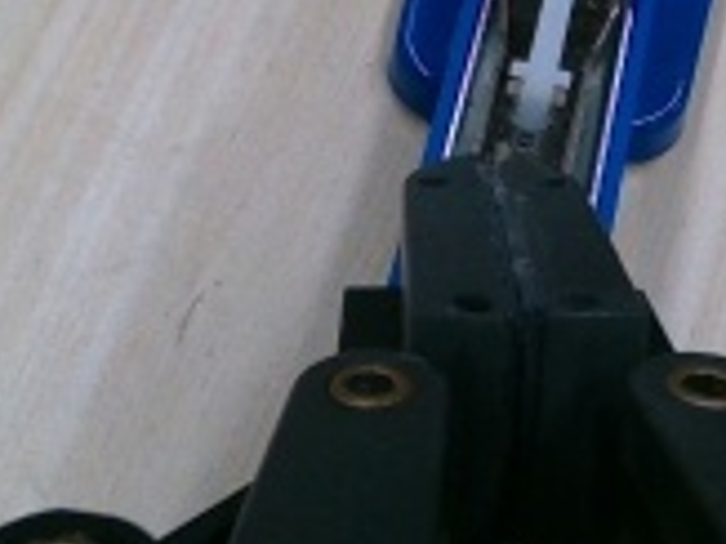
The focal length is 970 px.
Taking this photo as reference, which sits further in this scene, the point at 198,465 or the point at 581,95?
the point at 198,465

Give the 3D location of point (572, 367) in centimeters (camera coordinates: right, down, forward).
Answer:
(1.8, 0.8, 8.0)

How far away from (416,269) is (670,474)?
3.1 cm

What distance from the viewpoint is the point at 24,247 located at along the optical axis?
0.512 ft

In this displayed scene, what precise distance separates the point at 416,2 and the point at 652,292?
0.198 feet

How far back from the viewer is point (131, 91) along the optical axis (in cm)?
16.5

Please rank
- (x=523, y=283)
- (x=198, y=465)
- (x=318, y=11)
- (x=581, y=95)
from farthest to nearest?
(x=318, y=11), (x=198, y=465), (x=581, y=95), (x=523, y=283)

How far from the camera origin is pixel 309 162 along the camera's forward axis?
0.159m

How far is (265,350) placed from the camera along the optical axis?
14.8 cm

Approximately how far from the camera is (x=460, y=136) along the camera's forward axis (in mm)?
132

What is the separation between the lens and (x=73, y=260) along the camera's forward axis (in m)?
0.155

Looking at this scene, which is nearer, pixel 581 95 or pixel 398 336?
pixel 398 336

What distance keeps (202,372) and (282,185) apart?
0.108 ft

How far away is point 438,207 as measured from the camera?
3.96 inches

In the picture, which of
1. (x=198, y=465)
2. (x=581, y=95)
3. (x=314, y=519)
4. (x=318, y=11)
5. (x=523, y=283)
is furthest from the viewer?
(x=318, y=11)

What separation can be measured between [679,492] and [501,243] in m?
0.034

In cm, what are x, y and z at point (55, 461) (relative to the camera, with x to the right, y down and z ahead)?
(-4.4, 2.7, 14.4)

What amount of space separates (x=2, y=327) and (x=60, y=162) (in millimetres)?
29

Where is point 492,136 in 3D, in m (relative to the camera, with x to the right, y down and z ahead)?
(0.017, -0.018, 0.124)

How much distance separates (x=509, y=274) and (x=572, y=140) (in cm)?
3.7

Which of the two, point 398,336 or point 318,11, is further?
point 318,11

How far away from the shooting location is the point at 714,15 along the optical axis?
6.55 inches

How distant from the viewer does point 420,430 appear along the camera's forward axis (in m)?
0.070
